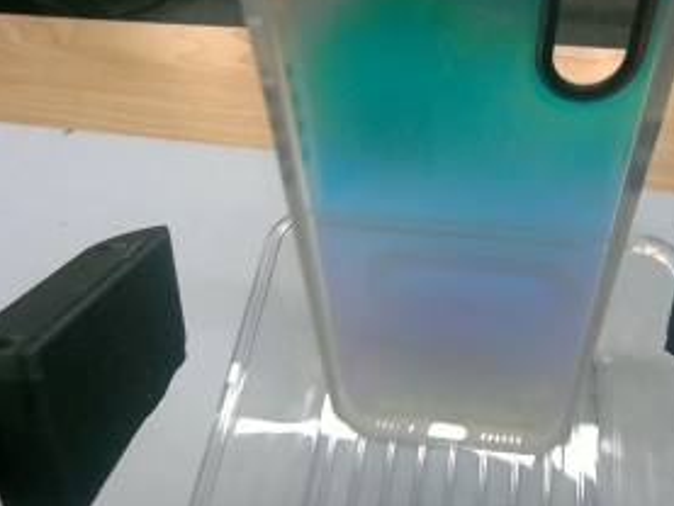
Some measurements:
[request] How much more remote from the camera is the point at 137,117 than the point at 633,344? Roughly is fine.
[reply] 5 in
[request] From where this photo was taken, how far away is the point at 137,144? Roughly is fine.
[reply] 10 in
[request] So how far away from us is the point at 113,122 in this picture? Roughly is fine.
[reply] 12 in
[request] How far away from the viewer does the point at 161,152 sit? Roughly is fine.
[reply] 10 in
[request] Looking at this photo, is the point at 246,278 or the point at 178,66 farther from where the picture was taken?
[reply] the point at 178,66
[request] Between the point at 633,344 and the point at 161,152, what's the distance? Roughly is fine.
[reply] 8 in
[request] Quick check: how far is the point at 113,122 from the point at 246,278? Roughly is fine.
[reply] 6 in
